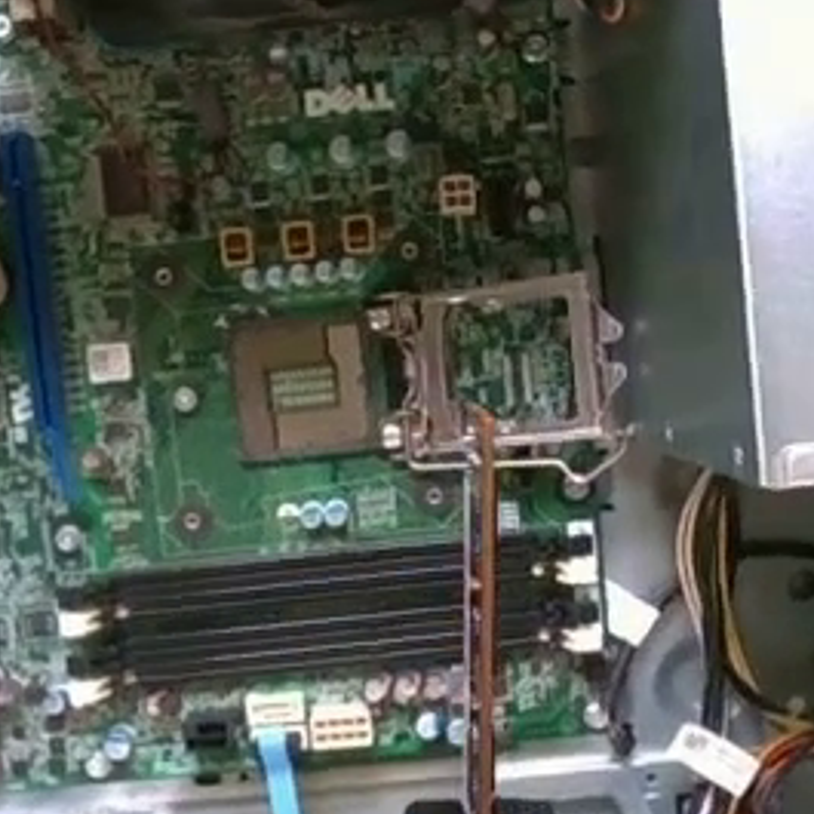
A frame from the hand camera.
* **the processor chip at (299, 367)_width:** 4 centimeters
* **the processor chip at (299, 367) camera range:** 37 centimeters
